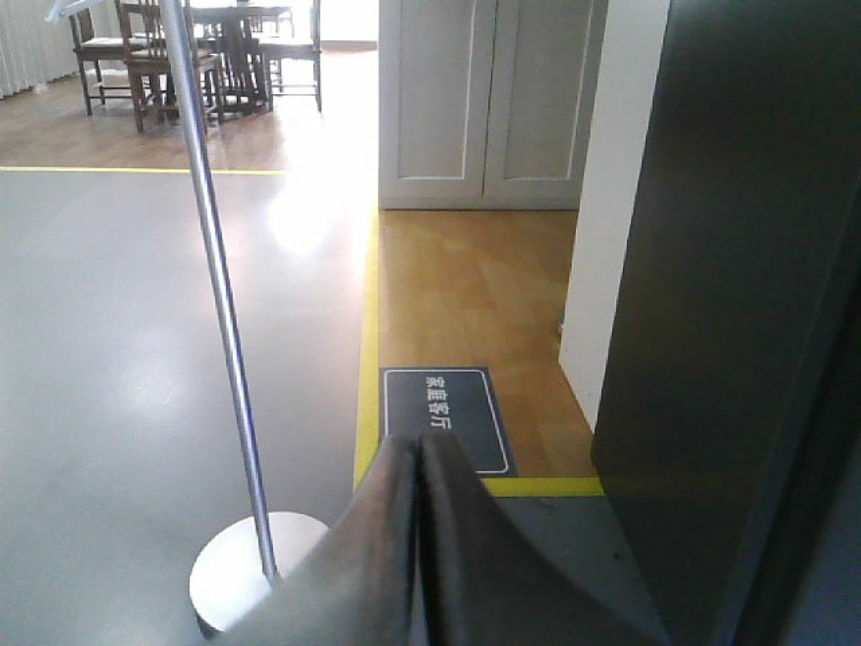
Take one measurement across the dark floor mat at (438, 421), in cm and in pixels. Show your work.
True span ≈ 29.4 cm
Edges: (382, 421), (501, 421)
Apparent span = 501 - 382 = 119 px
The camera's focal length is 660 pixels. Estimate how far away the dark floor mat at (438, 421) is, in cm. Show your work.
Distance = focal length · true span / apparent span = 660 · 29.4 / 119 = 163.1 cm
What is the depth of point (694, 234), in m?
0.99
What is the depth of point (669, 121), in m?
1.09
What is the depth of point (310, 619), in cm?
6.4
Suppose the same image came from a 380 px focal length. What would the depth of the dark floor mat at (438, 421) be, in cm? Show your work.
Distance = focal length · true span / apparent span = 380 · 29.4 / 119 = 93.9 cm
